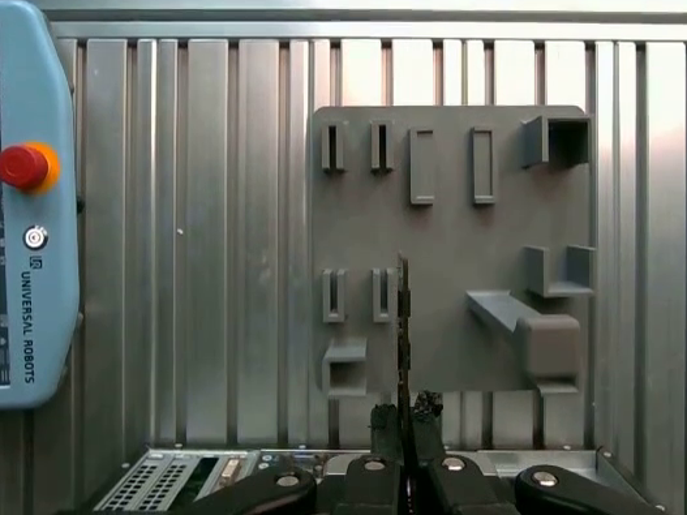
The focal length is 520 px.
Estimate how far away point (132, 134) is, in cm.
39.7
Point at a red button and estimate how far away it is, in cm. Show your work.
Position in the image: (21, 164)
Edges: (12, 185), (31, 147)
Span in pixels = √((31 − 12)² + (185 − 147)²) = 42 px
Real span ≈ 2.8 cm
Distance from the camera = focal length × real span ÷ span in pixels = 520 × 2.8 ÷ 42 = 34.7 cm
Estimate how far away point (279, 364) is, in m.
0.396
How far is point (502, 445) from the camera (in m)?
0.396
